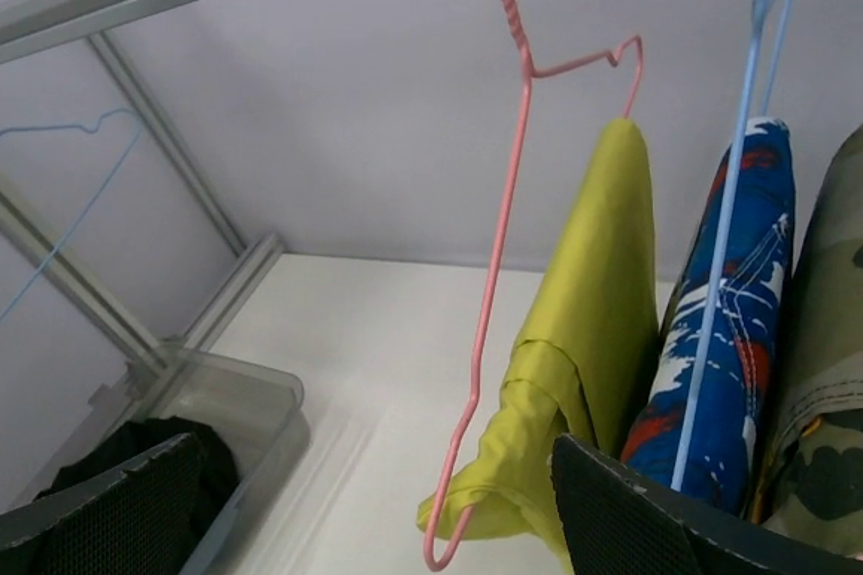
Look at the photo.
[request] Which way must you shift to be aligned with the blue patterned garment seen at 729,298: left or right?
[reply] right
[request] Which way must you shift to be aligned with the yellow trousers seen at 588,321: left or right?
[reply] right
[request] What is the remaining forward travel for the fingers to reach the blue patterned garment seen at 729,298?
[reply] 12.3 centimeters
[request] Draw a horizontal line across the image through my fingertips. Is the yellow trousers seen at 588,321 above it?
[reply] yes
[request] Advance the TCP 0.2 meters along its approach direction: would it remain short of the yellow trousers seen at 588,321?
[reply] no
